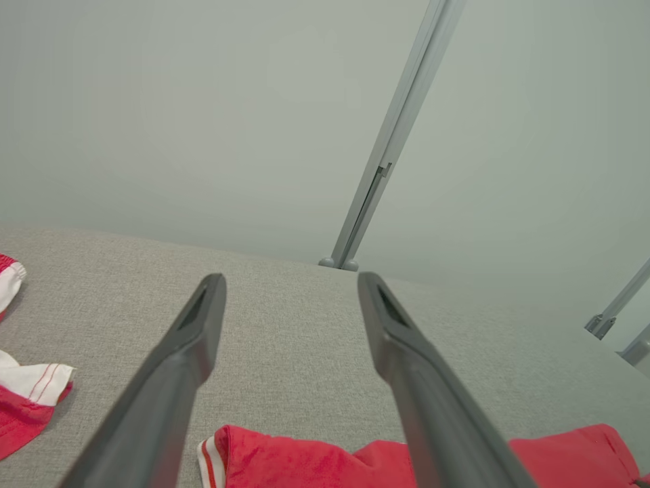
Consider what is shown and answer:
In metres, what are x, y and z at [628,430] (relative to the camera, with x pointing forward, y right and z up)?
(0.393, 0.366, -0.223)

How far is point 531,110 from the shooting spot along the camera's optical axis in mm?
761

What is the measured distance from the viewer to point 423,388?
67 mm

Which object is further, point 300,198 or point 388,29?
point 300,198

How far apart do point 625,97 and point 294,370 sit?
977mm

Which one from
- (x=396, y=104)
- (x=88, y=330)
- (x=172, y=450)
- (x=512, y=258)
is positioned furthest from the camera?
(x=512, y=258)

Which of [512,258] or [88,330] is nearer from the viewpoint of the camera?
[88,330]

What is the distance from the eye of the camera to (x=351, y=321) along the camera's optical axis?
388mm

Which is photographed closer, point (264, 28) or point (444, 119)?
point (264, 28)

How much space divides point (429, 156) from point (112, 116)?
0.647 metres

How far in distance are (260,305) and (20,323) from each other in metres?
0.214

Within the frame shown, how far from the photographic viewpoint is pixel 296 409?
0.259 meters

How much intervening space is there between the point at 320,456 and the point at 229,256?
1.007 feet

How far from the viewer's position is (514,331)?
1.699 ft

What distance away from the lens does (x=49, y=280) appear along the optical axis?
0.296m

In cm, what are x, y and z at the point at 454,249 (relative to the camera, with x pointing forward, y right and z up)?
(90.2, 34.3, -1.5)

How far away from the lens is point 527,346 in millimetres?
493

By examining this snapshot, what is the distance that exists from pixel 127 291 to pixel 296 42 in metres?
0.512

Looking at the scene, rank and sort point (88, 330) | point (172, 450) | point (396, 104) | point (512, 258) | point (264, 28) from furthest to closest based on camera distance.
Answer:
point (512, 258) > point (396, 104) > point (264, 28) > point (88, 330) > point (172, 450)

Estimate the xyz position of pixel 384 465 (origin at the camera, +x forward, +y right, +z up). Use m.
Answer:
(0.217, 0.040, -0.149)

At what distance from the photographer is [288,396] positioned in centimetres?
26.8

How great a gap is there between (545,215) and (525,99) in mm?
319

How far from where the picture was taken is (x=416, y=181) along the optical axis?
0.791 m
